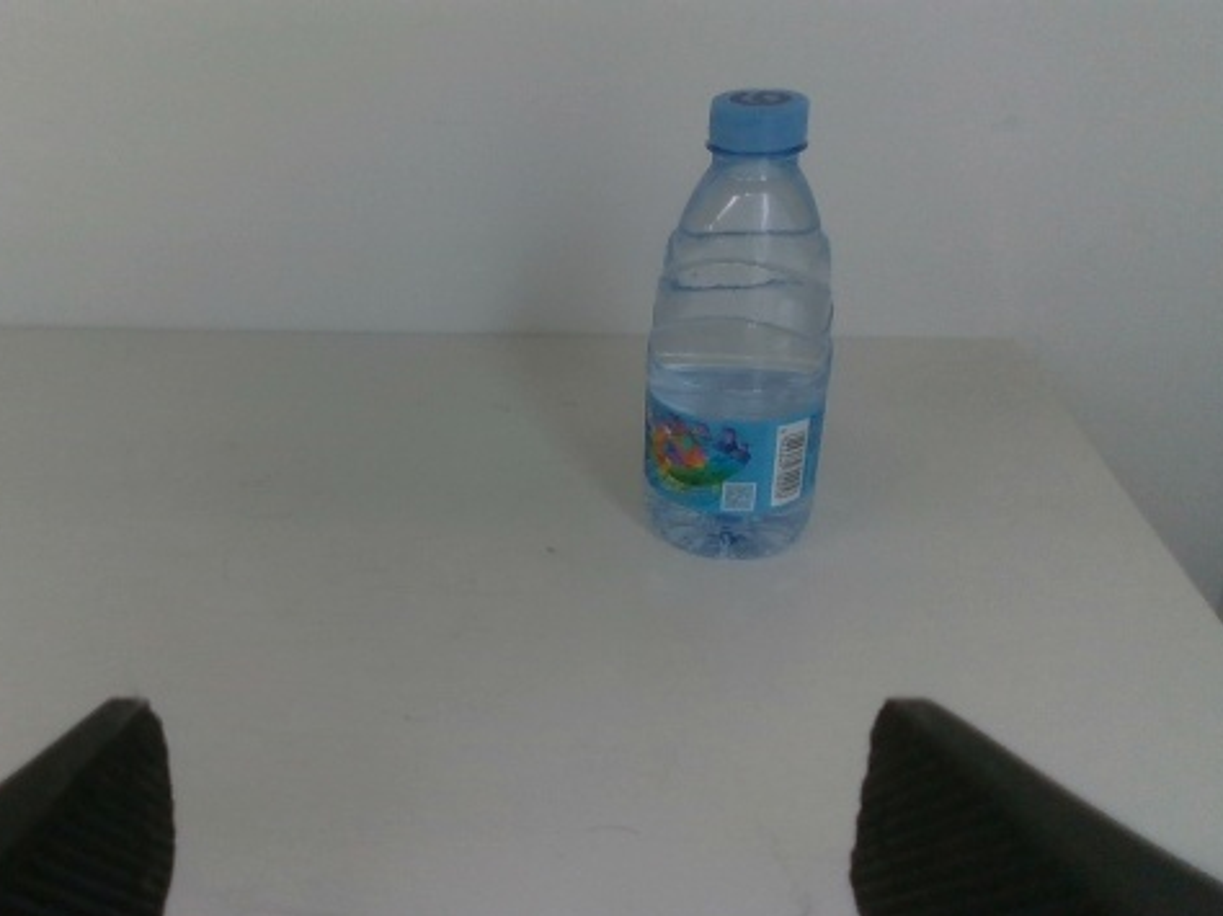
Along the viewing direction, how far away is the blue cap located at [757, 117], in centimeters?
Estimated at 37.4 centimeters.
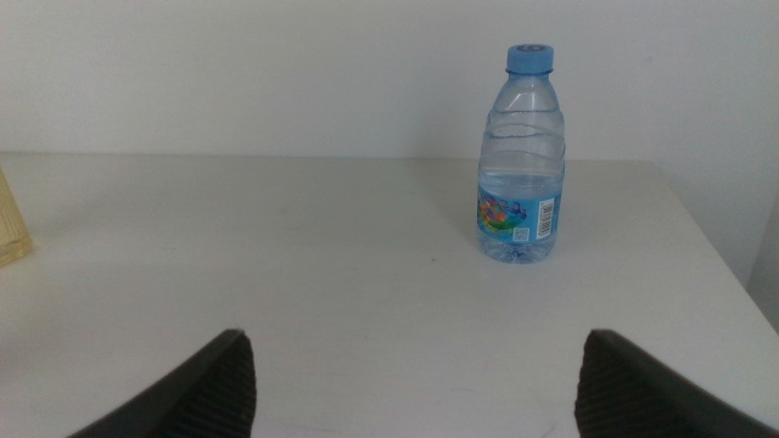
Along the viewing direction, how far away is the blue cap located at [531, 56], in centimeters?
Estimated at 37.5 centimeters.
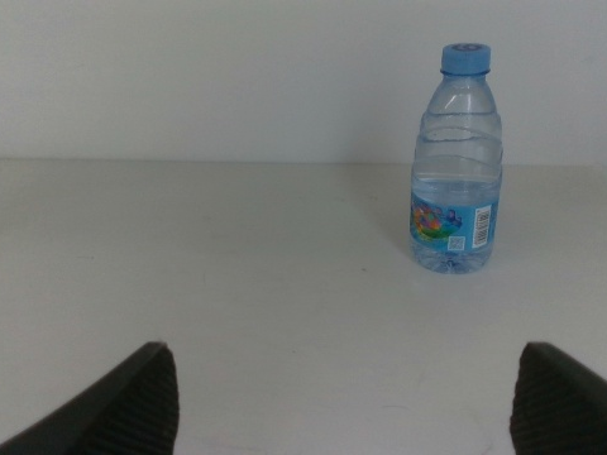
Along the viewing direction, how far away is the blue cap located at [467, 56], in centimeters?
Estimated at 37.4 centimeters.
